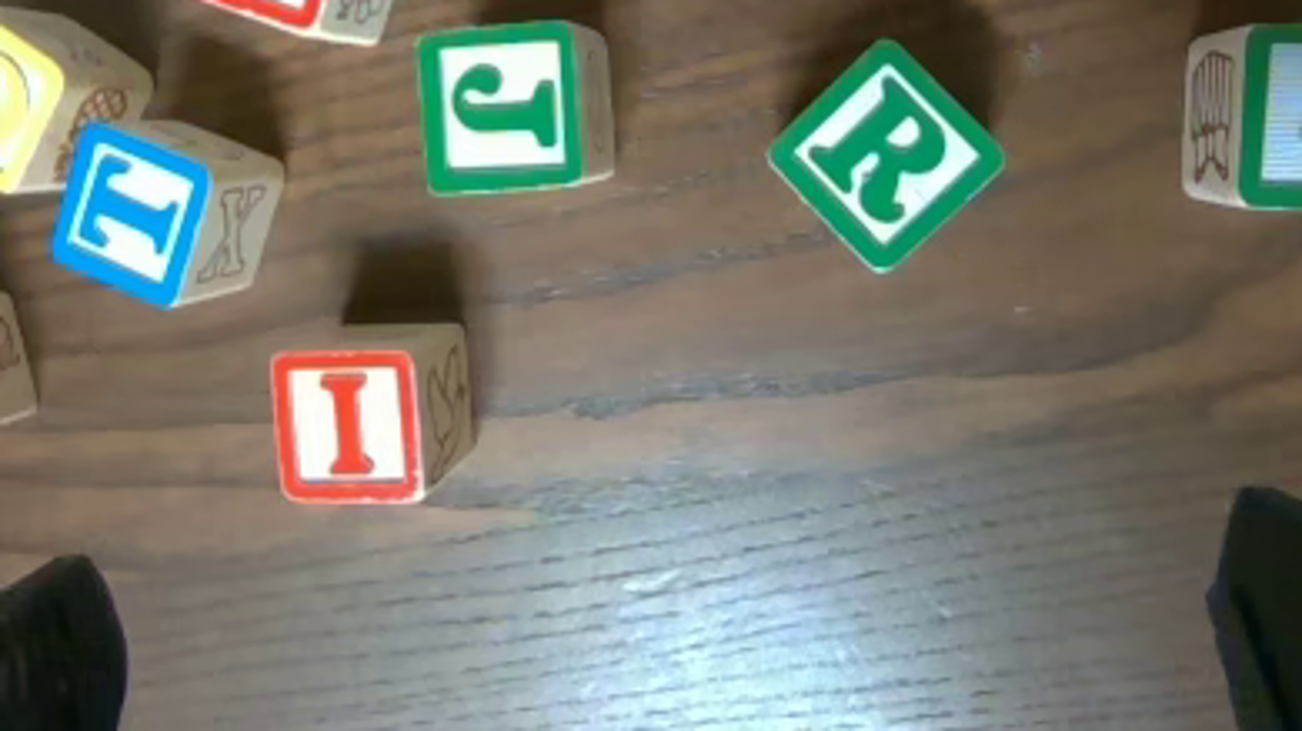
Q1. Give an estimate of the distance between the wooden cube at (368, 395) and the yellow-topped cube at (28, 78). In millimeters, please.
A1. 95 millimetres

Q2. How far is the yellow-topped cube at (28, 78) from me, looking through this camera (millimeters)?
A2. 217 millimetres

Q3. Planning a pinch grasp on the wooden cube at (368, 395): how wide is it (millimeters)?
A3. 39 millimetres

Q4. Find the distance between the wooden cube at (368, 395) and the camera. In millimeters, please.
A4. 207 millimetres

